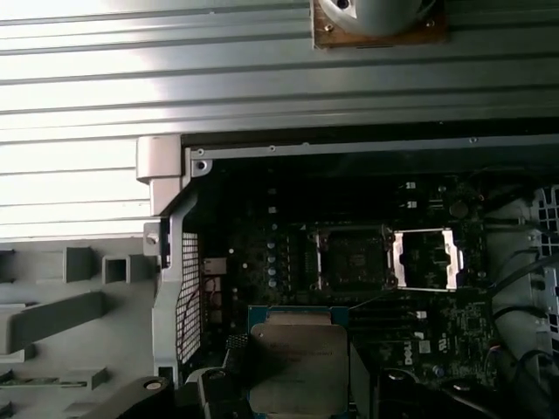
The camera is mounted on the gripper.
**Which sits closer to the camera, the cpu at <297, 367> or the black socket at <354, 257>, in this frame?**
The cpu

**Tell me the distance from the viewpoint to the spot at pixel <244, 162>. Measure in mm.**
255 mm

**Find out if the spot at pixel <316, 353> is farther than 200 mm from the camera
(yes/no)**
No

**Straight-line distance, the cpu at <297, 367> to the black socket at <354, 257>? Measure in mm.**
240 mm

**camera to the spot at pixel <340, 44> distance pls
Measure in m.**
0.417 m

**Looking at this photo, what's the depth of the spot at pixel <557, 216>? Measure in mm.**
355 mm

